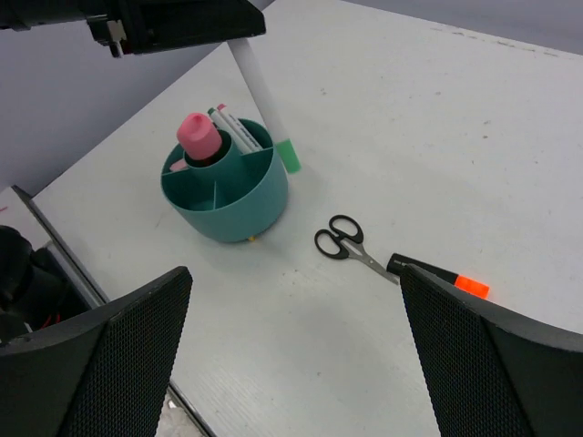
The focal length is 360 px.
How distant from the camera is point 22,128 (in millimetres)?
617

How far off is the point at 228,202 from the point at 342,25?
46.9 cm

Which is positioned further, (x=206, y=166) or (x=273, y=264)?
(x=273, y=264)

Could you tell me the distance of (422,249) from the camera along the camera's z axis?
0.42 m

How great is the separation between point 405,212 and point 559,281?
175 millimetres

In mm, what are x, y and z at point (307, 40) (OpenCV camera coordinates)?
(17, -358, 693)

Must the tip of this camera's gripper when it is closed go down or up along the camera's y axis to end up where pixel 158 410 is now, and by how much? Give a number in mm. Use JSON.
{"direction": "down", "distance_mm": 43}

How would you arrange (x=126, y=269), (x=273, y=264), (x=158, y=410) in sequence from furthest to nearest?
(x=126, y=269) → (x=273, y=264) → (x=158, y=410)

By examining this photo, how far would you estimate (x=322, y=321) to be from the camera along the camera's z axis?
1.313 ft

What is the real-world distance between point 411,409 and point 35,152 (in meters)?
0.73

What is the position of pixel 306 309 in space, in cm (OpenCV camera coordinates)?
(0.9, 9.8, 41.2)

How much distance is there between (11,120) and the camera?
60.0 cm

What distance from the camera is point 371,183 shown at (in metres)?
0.48

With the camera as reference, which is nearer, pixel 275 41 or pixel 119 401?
pixel 119 401

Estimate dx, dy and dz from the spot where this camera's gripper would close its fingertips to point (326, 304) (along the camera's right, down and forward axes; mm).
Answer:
(33, 74, 260)

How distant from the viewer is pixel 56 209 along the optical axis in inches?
23.65

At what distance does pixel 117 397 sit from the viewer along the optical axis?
0.294ft

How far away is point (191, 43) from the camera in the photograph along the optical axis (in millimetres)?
210

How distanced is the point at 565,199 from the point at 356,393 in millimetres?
324

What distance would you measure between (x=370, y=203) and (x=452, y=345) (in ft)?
1.23

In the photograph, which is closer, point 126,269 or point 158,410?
point 158,410

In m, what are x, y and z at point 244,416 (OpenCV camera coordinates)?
(-0.056, 0.198, 0.366)

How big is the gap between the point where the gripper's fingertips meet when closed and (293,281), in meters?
0.29

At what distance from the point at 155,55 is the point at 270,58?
0.782 ft

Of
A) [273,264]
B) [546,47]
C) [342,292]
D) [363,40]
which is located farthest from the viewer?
[363,40]

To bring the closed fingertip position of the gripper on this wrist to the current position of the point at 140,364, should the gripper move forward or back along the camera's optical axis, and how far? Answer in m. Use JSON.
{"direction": "back", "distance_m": 0.046}

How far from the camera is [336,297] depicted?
0.41 metres
